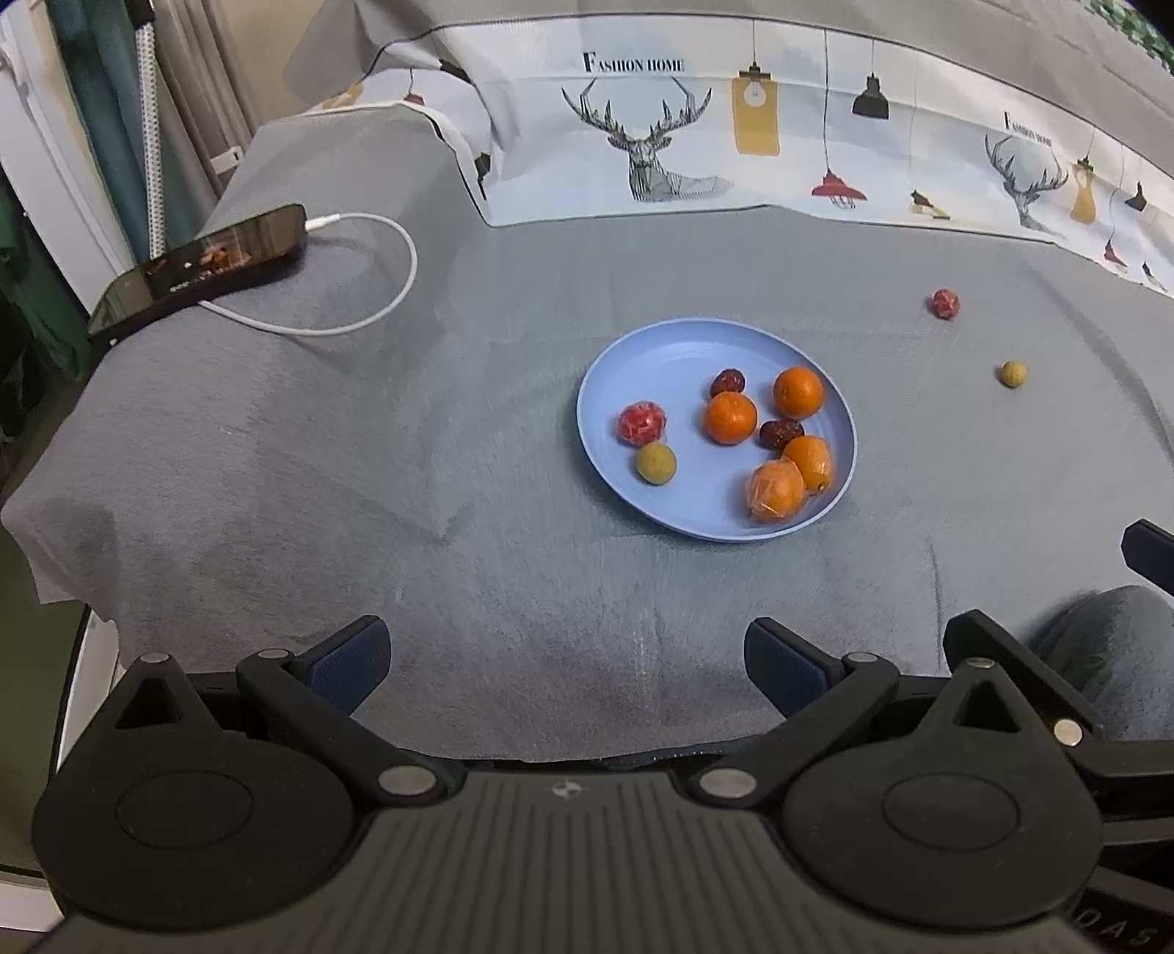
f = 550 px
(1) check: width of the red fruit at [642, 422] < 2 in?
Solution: yep
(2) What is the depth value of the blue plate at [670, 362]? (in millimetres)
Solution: Depth: 407 mm.
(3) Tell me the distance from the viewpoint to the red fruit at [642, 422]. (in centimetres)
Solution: It's about 35.5 cm away.
